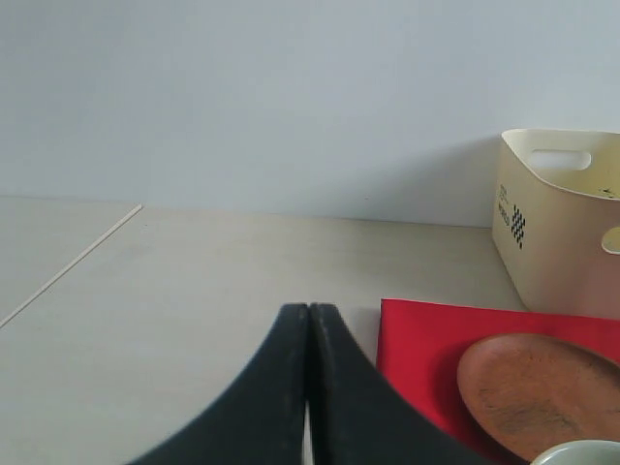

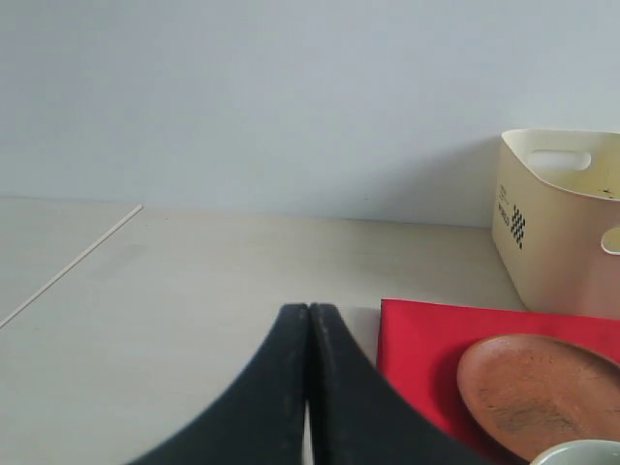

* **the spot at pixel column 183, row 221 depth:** 0.710m
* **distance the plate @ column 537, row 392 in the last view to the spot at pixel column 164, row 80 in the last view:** 0.581m
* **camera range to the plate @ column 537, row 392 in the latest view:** 0.389m
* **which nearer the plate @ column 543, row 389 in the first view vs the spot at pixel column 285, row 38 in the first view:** The plate @ column 543, row 389 in the first view
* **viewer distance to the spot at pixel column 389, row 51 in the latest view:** 0.612m
